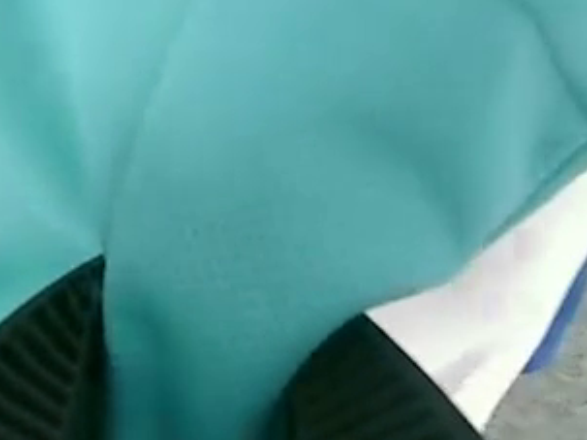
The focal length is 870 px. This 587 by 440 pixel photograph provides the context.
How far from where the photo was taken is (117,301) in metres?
0.12

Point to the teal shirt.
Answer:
(312, 59)

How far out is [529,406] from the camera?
27.5 cm

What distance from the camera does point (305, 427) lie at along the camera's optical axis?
100mm

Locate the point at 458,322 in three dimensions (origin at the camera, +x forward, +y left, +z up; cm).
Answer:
(21.0, -3.8, -2.4)

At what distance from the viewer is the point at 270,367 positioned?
12.0 cm

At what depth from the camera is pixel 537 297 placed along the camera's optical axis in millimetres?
209

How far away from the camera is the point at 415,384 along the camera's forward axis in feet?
0.34

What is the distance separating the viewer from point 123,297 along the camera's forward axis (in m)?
0.12

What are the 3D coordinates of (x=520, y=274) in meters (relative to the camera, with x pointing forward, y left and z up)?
(0.207, -0.052, -0.012)

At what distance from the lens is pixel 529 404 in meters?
0.27

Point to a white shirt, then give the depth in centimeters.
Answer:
(564, 274), 20.8 centimeters
